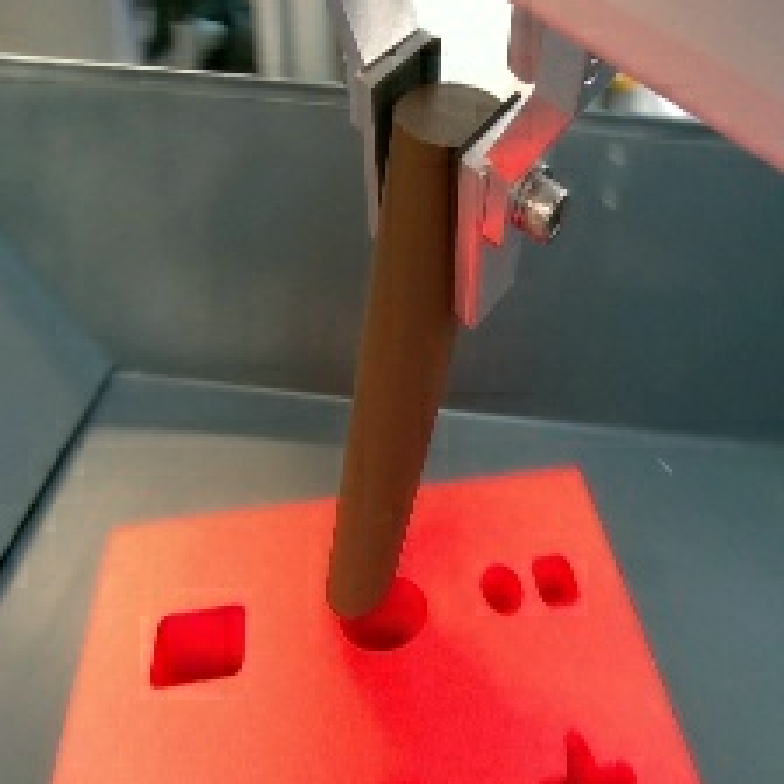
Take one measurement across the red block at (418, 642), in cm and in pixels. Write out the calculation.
Physical size: about 23.0 cm
Edge pixels: (85, 642), (645, 642)
Size in the image = 645 - 85 = 560 px
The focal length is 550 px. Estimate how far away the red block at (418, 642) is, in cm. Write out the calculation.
Distance from the camera = focal length * physical size / size in the image = 550 * 23.0 / 560 = 22.6 cm
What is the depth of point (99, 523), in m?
0.307
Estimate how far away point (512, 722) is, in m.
0.208
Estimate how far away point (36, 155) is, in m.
0.333
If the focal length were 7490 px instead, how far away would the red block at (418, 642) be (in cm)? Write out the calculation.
Distance from the camera = focal length * physical size / size in the image = 7490 * 23.0 / 560 = 307.6 cm
